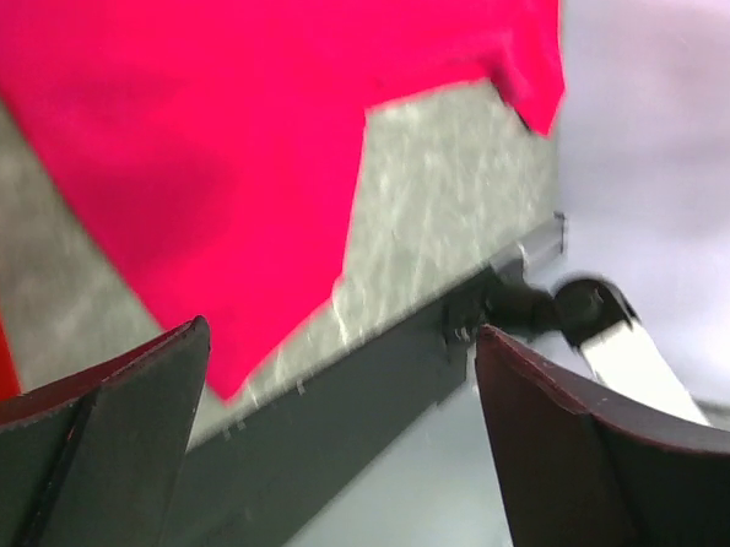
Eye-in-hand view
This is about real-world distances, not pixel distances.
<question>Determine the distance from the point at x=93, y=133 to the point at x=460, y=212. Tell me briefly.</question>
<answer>roughly 35.3 centimeters</answer>
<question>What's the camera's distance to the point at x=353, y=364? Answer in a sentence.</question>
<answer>The point at x=353, y=364 sits about 38.3 centimeters away.</answer>
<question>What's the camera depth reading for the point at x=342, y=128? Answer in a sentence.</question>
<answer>Its depth is about 32.8 centimeters.</answer>
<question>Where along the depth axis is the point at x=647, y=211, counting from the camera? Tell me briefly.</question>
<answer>68.6 centimeters or so.</answer>
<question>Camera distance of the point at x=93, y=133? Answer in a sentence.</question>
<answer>It's 20.7 centimeters away.</answer>
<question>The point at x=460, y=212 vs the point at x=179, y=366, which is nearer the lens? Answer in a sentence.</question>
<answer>The closer one is the point at x=179, y=366.</answer>
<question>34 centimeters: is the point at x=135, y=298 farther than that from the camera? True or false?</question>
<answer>false</answer>
